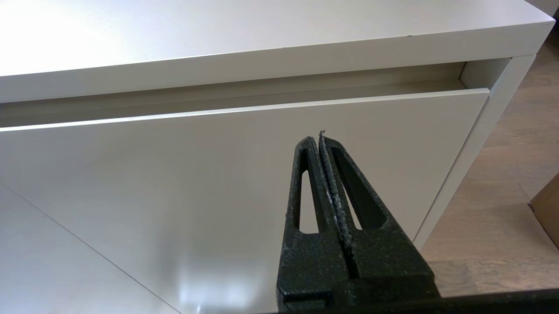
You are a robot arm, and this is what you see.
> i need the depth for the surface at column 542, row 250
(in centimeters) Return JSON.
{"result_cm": 80.7}
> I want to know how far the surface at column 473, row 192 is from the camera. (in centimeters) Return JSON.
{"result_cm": 94.2}
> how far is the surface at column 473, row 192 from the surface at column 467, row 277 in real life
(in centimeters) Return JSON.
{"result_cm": 29.8}
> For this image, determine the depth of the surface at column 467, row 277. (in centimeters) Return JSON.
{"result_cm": 78.1}
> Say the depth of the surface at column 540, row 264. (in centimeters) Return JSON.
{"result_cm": 78.3}
